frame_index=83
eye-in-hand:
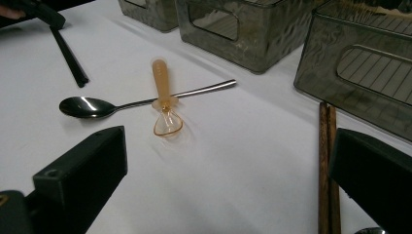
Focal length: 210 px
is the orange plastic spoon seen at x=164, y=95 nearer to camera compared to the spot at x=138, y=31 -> Yes
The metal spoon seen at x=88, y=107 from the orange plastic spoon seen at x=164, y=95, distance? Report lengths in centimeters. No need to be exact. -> 8 cm or so.
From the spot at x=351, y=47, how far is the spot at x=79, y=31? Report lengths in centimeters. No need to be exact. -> Roughly 42 cm.
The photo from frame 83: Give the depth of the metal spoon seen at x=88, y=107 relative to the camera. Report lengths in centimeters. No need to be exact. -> Close to 21 cm.
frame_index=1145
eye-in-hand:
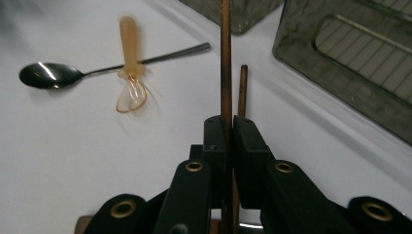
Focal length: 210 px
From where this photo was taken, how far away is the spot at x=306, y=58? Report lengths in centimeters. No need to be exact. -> 17 cm or so.
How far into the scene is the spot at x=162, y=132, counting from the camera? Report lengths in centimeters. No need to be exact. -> Approximately 18 cm.
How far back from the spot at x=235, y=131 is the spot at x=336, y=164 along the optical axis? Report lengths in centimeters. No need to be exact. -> by 6 cm
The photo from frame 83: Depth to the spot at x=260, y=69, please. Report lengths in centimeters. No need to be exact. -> Estimated at 24 cm.
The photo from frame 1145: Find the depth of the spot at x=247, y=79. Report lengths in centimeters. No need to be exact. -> About 19 cm from the camera.
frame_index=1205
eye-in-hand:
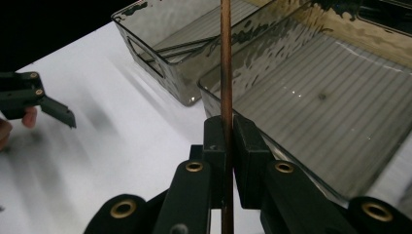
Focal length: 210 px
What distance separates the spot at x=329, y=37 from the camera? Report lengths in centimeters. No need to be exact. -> It's 32 cm away.
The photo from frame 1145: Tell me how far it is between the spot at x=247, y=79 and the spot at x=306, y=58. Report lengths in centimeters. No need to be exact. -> I'd say 5 cm.
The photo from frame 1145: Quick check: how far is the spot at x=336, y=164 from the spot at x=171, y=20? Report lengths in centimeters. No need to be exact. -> Around 22 cm.
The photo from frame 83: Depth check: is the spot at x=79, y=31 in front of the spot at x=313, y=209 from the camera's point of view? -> No
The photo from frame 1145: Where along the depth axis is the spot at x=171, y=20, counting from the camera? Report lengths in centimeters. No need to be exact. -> Maybe 24 cm.
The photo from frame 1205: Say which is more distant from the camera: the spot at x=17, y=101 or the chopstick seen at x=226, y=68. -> The spot at x=17, y=101 is farther.
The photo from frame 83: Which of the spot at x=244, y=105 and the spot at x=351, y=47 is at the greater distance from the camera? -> The farther one is the spot at x=244, y=105.
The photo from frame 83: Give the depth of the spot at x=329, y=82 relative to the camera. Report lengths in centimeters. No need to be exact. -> Its depth is about 19 cm.
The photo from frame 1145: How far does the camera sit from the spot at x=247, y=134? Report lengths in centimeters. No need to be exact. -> Roughly 8 cm from the viewpoint.
